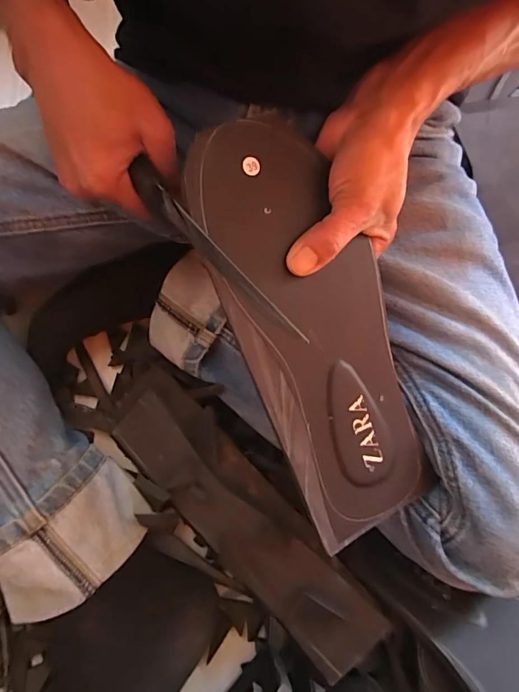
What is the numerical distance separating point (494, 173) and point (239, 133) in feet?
1.092

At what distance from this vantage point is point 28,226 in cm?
34.4

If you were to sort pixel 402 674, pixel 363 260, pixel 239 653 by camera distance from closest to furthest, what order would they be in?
1. pixel 363 260
2. pixel 402 674
3. pixel 239 653

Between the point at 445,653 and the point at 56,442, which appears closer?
the point at 445,653

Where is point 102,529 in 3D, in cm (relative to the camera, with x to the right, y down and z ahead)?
(-11.9, 13.9, 34.7)

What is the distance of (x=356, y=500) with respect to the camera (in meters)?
0.280

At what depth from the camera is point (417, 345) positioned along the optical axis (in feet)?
0.998

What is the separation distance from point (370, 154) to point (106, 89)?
0.516 feet

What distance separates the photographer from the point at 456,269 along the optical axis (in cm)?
32.5

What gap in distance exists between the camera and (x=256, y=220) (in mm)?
257

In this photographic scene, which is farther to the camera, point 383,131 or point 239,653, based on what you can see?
point 239,653

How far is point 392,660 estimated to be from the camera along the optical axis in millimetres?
331

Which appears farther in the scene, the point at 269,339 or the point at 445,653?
the point at 445,653

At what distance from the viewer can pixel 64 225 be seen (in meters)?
0.352

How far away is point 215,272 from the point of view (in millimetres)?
250

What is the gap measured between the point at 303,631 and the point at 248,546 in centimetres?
6.9

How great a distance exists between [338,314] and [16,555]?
0.280 metres

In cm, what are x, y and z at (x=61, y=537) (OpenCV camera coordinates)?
(-14.1, 13.7, 32.8)

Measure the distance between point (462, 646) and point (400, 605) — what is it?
44 millimetres

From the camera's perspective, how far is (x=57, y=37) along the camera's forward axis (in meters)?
0.241

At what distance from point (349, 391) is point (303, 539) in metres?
0.138

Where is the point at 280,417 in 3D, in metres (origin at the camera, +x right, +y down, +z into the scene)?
(0.013, 0.043, 0.268)

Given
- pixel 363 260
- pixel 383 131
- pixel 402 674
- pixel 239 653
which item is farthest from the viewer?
pixel 239 653
